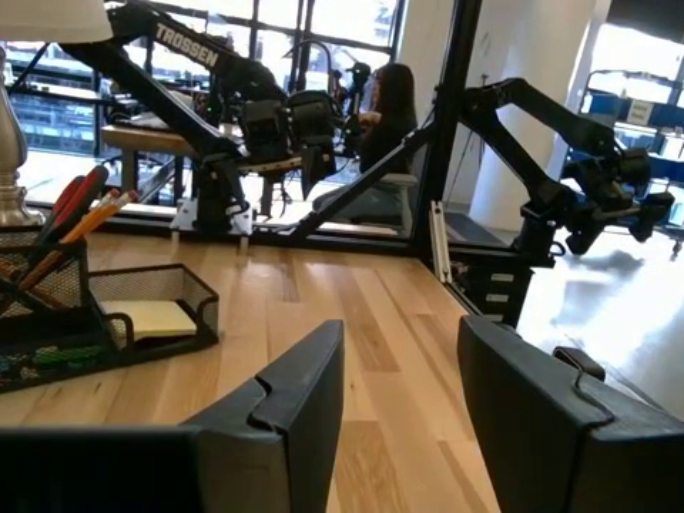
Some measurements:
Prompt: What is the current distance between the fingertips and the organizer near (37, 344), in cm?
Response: Close to 38 cm.

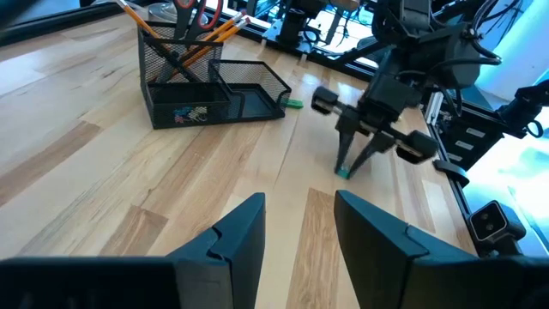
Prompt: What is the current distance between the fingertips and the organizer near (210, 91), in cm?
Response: Close to 36 cm.

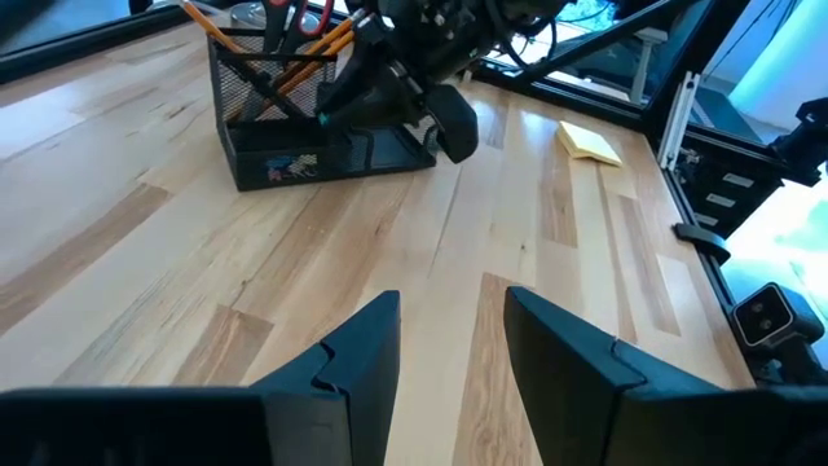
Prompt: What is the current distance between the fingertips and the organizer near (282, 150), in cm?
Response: Close to 30 cm.

